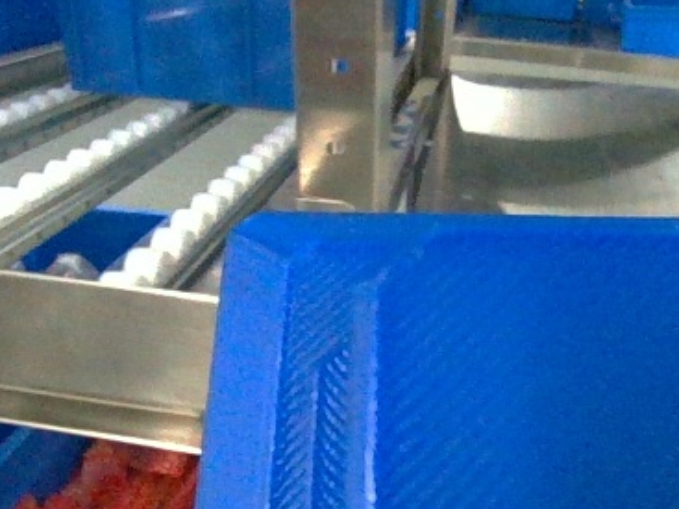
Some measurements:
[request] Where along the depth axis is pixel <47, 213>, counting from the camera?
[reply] approximately 24.0 inches
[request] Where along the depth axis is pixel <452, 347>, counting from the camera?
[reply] approximately 2.6 inches
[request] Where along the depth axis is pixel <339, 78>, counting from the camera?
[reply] approximately 17.4 inches
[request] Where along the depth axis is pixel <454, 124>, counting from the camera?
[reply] approximately 36.6 inches
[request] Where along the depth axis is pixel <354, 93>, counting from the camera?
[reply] approximately 17.5 inches
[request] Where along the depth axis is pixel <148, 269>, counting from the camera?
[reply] approximately 18.8 inches
